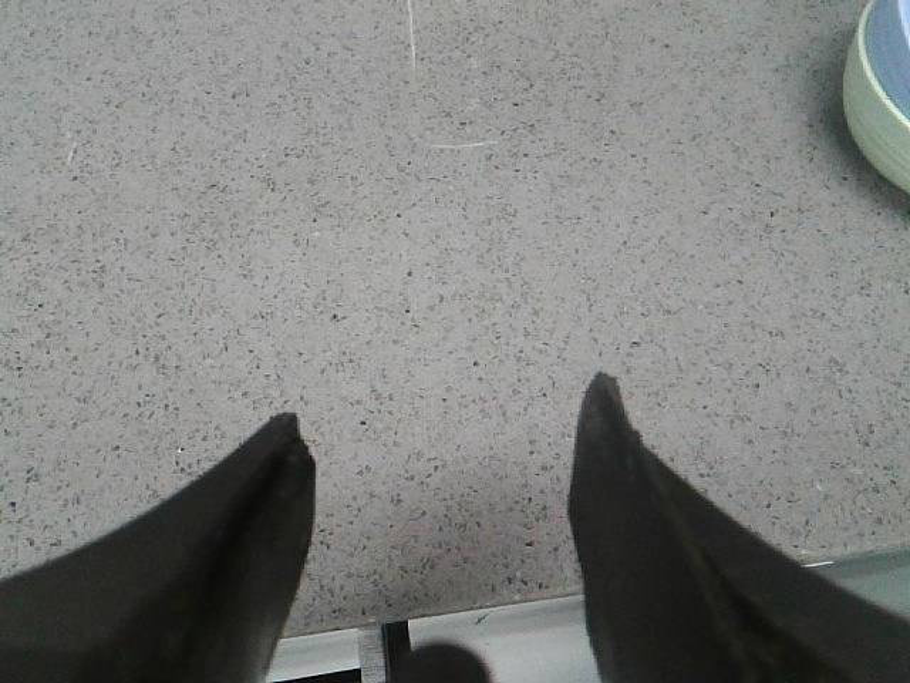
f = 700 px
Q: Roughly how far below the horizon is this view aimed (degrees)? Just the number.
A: 67
